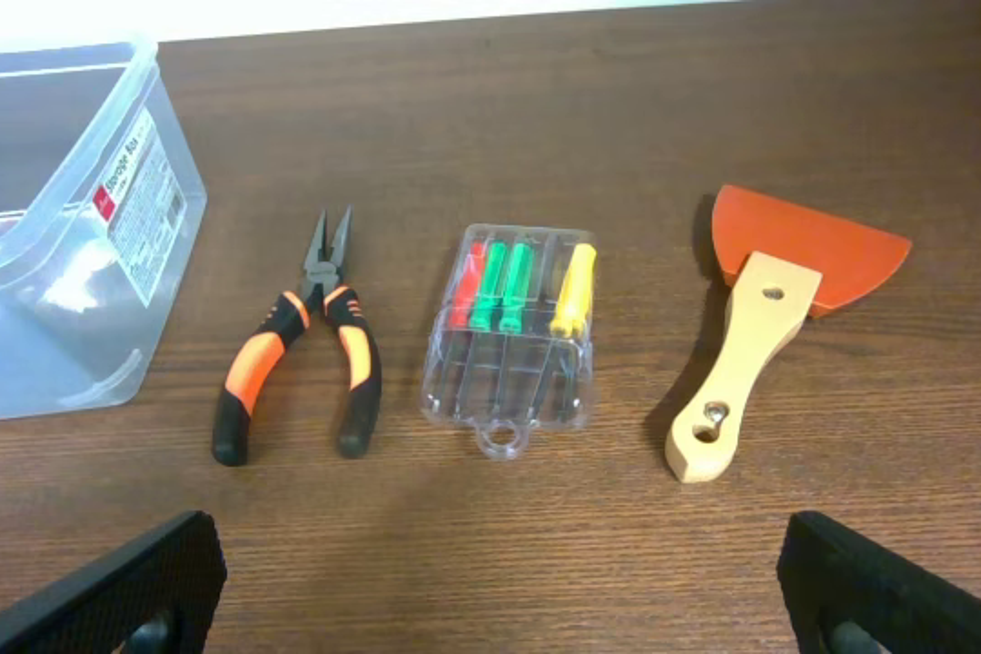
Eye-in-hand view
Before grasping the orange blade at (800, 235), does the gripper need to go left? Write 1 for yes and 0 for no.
0
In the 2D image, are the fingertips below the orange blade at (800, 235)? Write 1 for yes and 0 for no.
1
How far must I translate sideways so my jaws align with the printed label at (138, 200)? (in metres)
left by 0.168 m
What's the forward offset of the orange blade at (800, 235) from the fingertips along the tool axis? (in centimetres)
approx. 22.6 cm
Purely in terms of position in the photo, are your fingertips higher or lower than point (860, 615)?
higher
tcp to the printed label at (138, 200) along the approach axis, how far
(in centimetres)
approx. 20.0 cm
